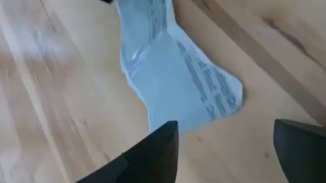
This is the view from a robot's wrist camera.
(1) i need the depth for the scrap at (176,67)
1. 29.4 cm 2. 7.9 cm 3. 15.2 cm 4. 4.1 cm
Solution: 3. 15.2 cm
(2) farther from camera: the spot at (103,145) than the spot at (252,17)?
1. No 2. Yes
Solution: 2. Yes
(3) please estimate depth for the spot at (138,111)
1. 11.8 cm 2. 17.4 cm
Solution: 2. 17.4 cm
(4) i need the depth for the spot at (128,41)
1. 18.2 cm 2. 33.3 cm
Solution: 1. 18.2 cm
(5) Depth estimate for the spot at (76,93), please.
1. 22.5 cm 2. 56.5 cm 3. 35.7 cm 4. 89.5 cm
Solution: 1. 22.5 cm
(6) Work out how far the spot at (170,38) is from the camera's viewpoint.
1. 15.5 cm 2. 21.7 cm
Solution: 1. 15.5 cm
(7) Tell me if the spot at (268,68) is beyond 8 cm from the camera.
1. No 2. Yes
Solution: 2. Yes
